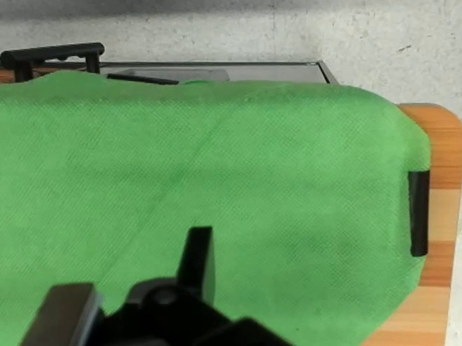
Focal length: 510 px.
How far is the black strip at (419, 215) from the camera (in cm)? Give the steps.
Physical span ~ 5.3 cm
Endpoints: (419, 171), (419, 256)
Span in the image = 256 - 171 = 85 px
Distance = focal length * physical span / span in the image = 510 * 5.3 / 85 = 31.8 cm
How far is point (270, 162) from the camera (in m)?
0.309
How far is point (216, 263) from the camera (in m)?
0.329
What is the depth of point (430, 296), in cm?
33.1
